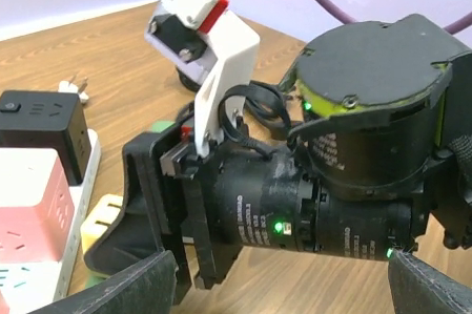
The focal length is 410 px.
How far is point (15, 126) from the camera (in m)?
0.313
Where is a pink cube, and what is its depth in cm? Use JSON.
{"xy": [16, 204], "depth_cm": 25.9}
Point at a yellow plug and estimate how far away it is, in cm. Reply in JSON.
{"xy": [104, 213], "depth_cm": 27.5}
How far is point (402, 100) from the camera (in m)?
0.149
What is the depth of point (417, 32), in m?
0.166
